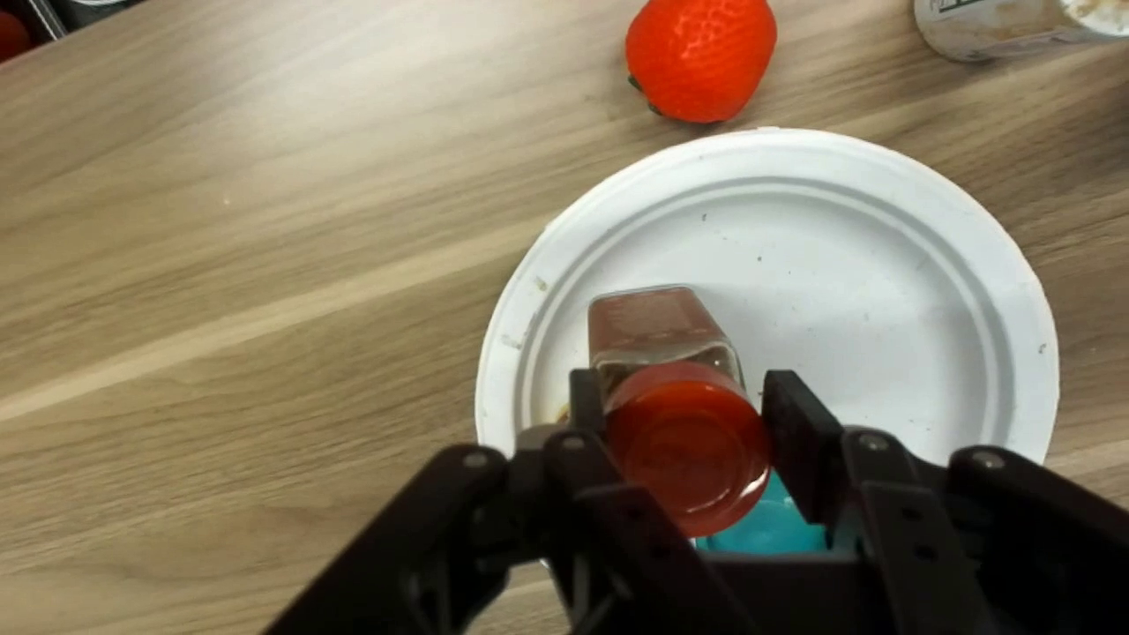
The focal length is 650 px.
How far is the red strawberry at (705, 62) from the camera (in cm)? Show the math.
Physical size ≈ 4.4 cm
Opposite edges: (626, 62), (769, 62)
Size in the image = 769 - 626 = 143 px
Depth = focal length · physical size / size in the image = 650 · 4.4 / 143 = 20.0 cm
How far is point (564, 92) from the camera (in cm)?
23.6
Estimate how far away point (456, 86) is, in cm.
23.8
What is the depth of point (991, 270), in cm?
22.5
